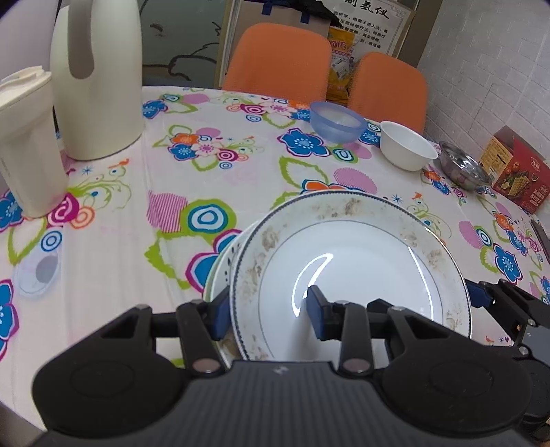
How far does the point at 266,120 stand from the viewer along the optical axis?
0.387 meters

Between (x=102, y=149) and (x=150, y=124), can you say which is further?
(x=150, y=124)

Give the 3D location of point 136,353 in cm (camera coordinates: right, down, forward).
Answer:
(-4.2, 3.5, 5.7)

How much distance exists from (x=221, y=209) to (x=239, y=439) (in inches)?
8.57

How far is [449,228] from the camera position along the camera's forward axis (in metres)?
0.309

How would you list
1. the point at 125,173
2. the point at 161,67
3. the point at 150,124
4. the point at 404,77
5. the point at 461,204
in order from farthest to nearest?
1. the point at 161,67
2. the point at 404,77
3. the point at 461,204
4. the point at 150,124
5. the point at 125,173

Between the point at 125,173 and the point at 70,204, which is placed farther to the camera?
the point at 125,173

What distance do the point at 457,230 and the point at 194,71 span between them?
4.778 feet

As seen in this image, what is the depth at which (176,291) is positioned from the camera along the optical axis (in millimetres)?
174

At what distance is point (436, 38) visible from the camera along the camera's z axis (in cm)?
88.5

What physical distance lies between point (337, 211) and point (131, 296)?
16.5 cm

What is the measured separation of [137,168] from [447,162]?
0.507m

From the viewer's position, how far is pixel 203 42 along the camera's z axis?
1053 mm

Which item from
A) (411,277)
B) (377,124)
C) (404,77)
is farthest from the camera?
(404,77)

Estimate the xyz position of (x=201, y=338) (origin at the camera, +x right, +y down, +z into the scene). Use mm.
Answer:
(-26, 34, 73)

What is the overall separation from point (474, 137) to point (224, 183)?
100.0 centimetres

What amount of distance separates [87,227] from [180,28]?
4.524 feet

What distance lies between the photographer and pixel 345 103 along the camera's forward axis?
1181 millimetres

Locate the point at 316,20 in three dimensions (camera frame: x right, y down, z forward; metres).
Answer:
(0.143, -0.917, 0.843)

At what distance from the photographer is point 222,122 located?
1.172 feet

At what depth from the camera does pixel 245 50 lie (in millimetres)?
716

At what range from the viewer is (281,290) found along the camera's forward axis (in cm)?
15.3

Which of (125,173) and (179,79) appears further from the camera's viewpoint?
(179,79)
